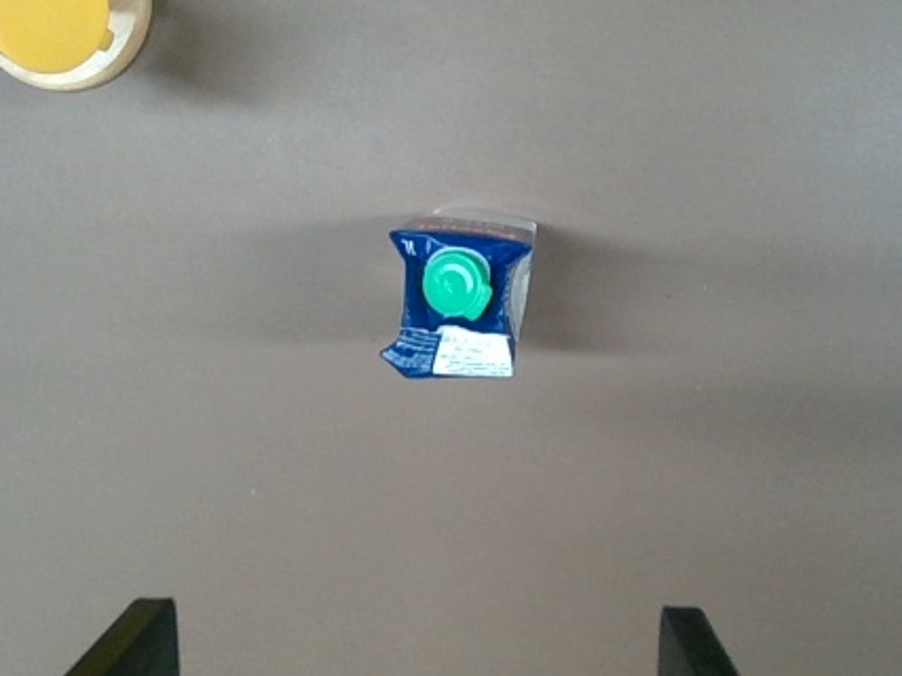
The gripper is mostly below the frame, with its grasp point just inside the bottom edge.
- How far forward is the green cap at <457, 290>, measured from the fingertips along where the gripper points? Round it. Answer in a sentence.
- Measured along the approach axis, the fingertips are short of the green cap at <457, 290> by 9 inches.
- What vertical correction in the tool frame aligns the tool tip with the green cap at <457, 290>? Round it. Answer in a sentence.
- In the end effector's frame, the green cap at <457, 290>'s up/down displacement from the approach line is 3 inches up.
